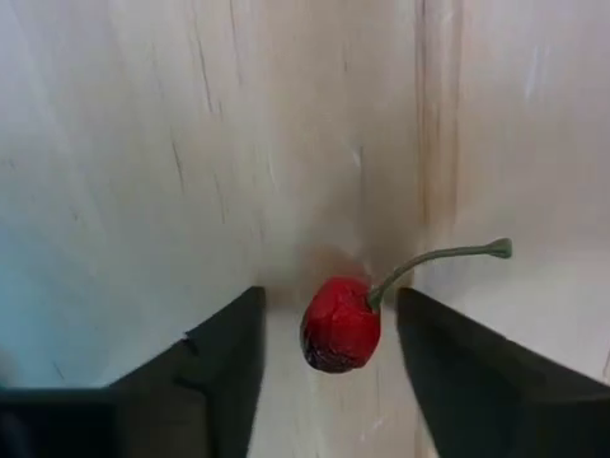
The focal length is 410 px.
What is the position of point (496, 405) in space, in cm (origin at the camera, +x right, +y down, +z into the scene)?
(2.9, 2.7, 6.3)

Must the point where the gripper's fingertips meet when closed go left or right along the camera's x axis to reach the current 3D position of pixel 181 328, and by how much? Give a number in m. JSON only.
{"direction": "left", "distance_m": 0.043}

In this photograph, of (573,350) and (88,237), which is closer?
(88,237)

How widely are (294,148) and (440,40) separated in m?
0.037

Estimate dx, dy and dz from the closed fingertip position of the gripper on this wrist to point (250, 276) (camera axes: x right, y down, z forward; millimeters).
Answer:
(-22, -7, 1)

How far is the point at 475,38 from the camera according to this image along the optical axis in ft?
0.278

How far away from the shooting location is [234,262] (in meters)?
0.108

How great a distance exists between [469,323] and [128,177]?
0.082 m

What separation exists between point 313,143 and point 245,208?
0.023 metres

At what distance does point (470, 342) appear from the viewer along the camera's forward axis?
73mm

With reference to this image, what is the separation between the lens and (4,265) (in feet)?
0.346

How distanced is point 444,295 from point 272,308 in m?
0.048

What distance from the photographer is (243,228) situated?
10.3 cm

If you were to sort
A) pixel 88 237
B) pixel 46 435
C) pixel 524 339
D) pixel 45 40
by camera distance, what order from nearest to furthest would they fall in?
pixel 46 435 → pixel 45 40 → pixel 88 237 → pixel 524 339

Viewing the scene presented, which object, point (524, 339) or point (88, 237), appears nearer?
point (88, 237)

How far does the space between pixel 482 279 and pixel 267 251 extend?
0.194 ft

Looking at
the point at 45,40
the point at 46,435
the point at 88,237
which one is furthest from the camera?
the point at 88,237

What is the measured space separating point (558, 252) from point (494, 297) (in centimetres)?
2.0

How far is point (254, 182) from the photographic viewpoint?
98 millimetres

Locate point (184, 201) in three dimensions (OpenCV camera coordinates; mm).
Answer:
(-29, -7, 99)

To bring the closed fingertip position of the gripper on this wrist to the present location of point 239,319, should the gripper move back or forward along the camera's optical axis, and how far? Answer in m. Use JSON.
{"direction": "back", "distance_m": 0.027}

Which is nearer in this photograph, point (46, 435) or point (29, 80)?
point (46, 435)

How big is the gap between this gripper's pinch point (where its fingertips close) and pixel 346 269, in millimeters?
10

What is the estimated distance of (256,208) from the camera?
0.330 ft

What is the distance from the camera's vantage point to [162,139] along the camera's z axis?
3.62 inches

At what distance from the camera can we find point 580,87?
0.297ft

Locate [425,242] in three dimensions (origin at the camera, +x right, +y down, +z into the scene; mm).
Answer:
(31, 3, 107)
